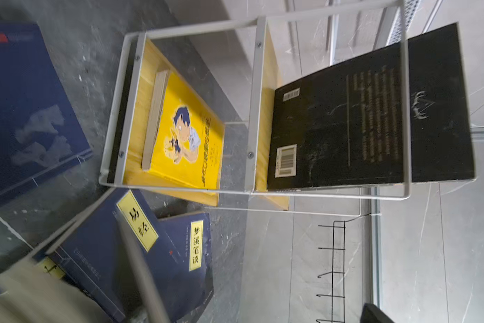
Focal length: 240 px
1. If I put my fingers on the right side of the yellow cartoon-cover book seen at (187, 149), from the camera's view, are they between the yellow cartoon-cover book seen at (187, 149) and the blue book seen at (2, 137)?
no
2. Which direction, left or right, do you sweep the yellow title label seen at (129, 206) to get it closer to the gripper, as the camera sees it?
right
3. A point further along the ray from the yellow title label seen at (129, 206) past the blue book seen at (2, 137) lies on which side of the blue book seen at (2, 137), right or left?
left
4. To make 'the yellow cartoon-cover book seen at (187, 149) is ___ the camera than the blue book seen at (2, 137)' false, which would you put in the blank, farther from or closer to?
closer to
